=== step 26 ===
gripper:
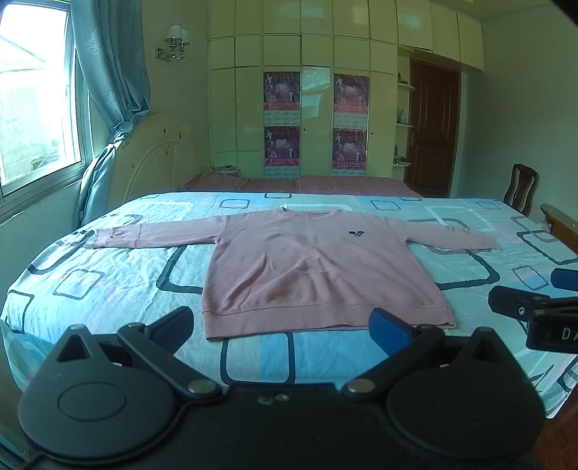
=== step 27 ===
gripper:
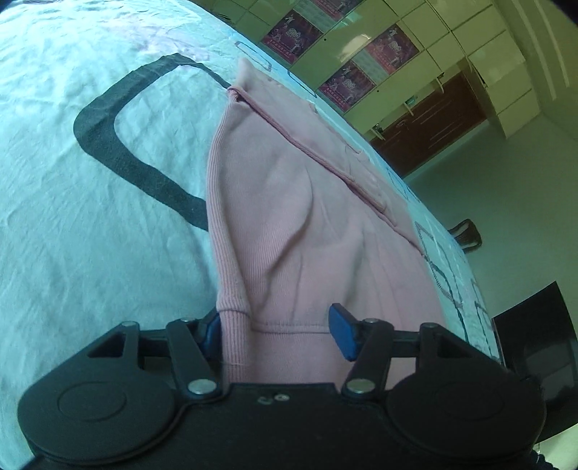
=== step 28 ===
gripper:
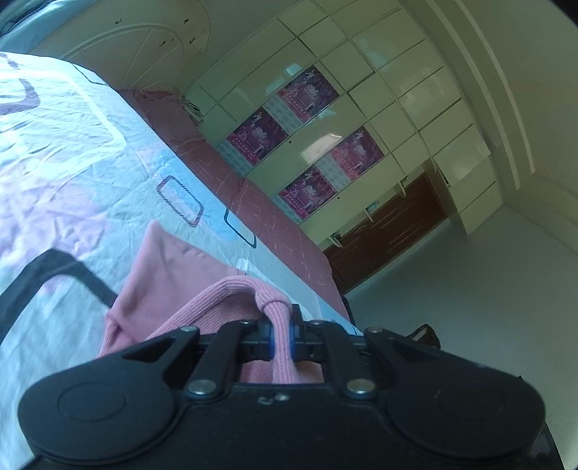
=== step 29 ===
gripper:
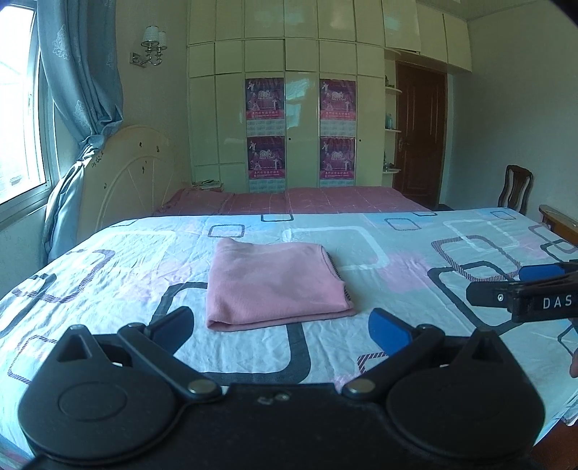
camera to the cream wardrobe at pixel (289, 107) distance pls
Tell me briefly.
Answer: Close to 96.8 inches.
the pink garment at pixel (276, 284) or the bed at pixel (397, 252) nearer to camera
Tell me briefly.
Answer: The pink garment, I think.
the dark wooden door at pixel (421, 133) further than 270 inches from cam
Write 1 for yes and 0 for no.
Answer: 0
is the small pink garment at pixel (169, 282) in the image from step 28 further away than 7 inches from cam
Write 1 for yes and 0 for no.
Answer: 1
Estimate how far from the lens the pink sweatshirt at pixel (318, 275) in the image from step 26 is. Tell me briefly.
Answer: 21.0 inches, roughly.
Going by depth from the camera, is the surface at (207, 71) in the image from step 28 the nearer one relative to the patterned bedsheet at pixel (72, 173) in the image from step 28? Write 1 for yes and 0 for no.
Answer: 0
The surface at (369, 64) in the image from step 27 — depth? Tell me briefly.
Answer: 81.9 inches, roughly.
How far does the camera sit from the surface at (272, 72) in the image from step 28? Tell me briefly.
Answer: Depth: 80.0 inches.
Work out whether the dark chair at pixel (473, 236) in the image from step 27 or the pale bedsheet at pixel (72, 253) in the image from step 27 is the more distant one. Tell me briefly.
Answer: The dark chair is the farther one.
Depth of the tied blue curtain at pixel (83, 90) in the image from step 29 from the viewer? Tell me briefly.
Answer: Estimated at 28.8 inches.
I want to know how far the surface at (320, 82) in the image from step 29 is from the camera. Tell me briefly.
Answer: That's 92.6 inches.
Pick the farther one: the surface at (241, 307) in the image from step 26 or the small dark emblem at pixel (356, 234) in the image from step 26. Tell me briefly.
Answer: The small dark emblem at pixel (356, 234) in the image from step 26 sits farther back.
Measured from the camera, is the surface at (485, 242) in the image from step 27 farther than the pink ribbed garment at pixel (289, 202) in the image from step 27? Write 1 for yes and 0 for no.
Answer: 1
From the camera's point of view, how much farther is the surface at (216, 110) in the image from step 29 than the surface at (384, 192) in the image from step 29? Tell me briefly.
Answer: That's about 13.5 inches.
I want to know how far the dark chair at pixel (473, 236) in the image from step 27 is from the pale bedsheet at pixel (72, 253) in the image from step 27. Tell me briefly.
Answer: I'd say 121.7 inches.
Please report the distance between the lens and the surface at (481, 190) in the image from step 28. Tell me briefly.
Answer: Around 104.3 inches.
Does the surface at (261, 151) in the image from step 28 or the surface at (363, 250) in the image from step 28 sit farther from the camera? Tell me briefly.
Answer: Probably the surface at (363, 250) in the image from step 28.
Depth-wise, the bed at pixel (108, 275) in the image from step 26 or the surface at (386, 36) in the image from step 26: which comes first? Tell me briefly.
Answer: The bed at pixel (108, 275) in the image from step 26 is closer to the camera.
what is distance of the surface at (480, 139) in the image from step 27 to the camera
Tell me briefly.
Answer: The surface at (480, 139) in the image from step 27 sits about 107.2 inches away.
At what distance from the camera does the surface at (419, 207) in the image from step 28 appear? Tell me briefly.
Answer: 128.5 inches.
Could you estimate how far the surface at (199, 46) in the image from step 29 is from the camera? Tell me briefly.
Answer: The depth is 81.3 inches.
